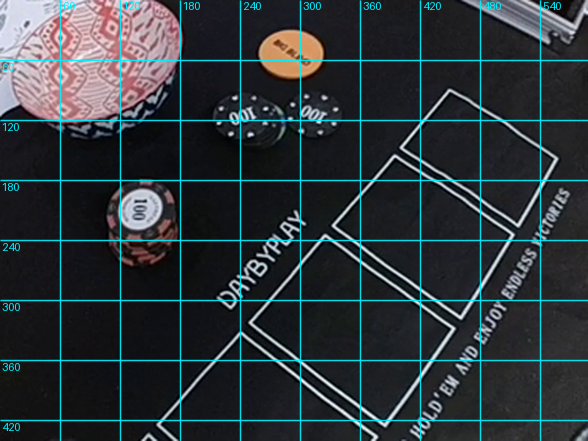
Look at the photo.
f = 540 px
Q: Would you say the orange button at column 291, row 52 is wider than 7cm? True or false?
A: false
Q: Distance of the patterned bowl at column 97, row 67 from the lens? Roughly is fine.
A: roughly 37cm
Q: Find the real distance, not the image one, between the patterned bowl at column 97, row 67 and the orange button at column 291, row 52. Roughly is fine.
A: roughly 15cm
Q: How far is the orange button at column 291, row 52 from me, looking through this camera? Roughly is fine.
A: roughly 39cm
